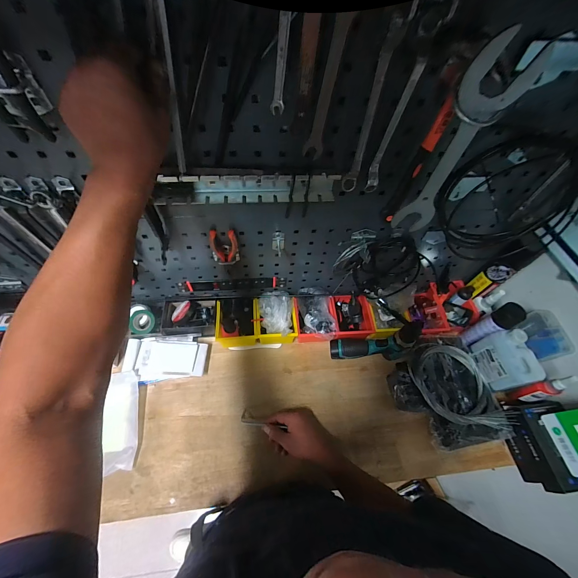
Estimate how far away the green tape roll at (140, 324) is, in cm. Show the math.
Edge pixels: (129, 322), (155, 322)
Real size parallel to the image plane ~ 6.7 cm
Size in the image = 155 - 129 = 26 px
Focal length ~ 270 px
Distance = focal length * real size / size in the image = 270 * 6.7 / 26 = 69.6 cm
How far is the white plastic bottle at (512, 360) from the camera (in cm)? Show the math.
Edge pixels: (494, 332), (521, 386)
Real size parallel to the image plane ~ 14.2 cm
Size in the image = sqrt((521 - 494)**2 + (386 - 332)**2) = 60 px
Distance = focal length * real size / size in the image = 270 * 14.2 / 60 = 63.9 cm
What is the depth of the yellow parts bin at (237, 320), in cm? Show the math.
Edge pixels: (237, 298), (237, 347)
Real size parallel to the image plane ~ 13.4 cm
Size in the image = 347 - 298 = 49 px
Distance = focal length * real size / size in the image = 270 * 13.4 / 49 = 73.8 cm
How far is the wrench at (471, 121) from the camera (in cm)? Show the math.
Edge pixels: (550, 44), (408, 232)
Real size parallel to the image plane ~ 32.9 cm
Size in the image = sqrt((550 - 408)**2 + (232 - 44)**2) = 236 px
Distance = focal length * real size / size in the image = 270 * 32.9 / 236 = 37.6 cm
